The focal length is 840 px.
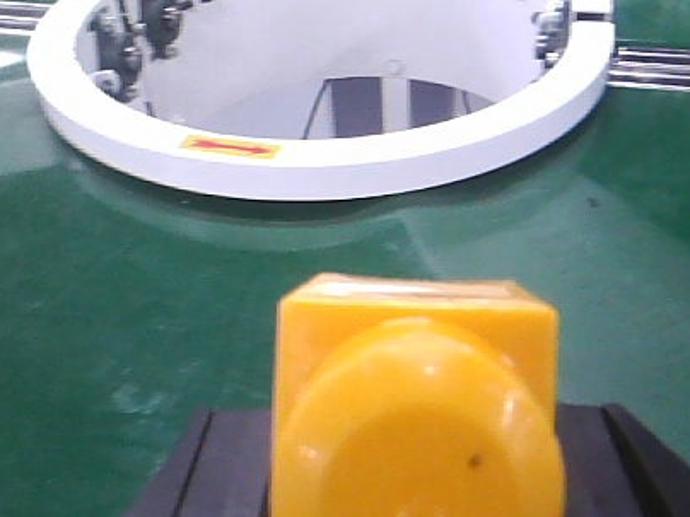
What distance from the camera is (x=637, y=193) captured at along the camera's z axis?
660 mm

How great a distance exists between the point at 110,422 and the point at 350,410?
1.484 feet

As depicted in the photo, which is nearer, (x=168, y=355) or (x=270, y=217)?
(x=168, y=355)

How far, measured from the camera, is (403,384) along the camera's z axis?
0.085 m

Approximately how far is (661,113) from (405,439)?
749 millimetres

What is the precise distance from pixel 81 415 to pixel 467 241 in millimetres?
288

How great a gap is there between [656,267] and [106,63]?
0.611 meters

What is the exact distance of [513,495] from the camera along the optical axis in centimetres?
8.6

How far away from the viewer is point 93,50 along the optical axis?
0.887 meters

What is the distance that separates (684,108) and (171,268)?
1.597 ft

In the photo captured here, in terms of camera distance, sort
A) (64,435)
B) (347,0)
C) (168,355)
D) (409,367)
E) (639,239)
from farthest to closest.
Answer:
(347,0) → (639,239) → (168,355) → (64,435) → (409,367)

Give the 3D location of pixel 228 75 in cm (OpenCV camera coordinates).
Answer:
(-15.7, -24.7, 115.0)

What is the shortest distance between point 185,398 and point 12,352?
12.5 centimetres

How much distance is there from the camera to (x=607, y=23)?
823 millimetres

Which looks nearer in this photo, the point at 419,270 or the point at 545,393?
the point at 545,393

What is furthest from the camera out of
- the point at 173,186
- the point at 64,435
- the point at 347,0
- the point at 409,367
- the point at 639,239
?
the point at 347,0

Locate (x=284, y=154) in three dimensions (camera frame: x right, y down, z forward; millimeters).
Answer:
(-47, -81, 657)

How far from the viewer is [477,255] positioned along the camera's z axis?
60.9 cm

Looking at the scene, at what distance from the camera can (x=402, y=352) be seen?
3.46 inches

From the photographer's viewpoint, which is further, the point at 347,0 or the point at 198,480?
the point at 347,0

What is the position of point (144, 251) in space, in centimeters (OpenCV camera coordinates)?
(-14.7, -0.5, 63.6)

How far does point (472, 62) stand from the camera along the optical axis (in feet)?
3.848

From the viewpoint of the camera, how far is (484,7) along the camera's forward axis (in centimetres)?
110.6
